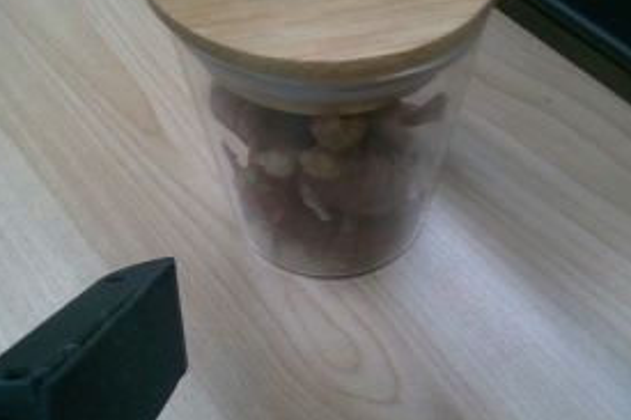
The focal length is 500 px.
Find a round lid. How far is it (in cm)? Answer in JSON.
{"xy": [340, 24], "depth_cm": 7.9}
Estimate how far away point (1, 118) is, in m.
0.172
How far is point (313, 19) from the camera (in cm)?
7.9
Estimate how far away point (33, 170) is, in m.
0.163
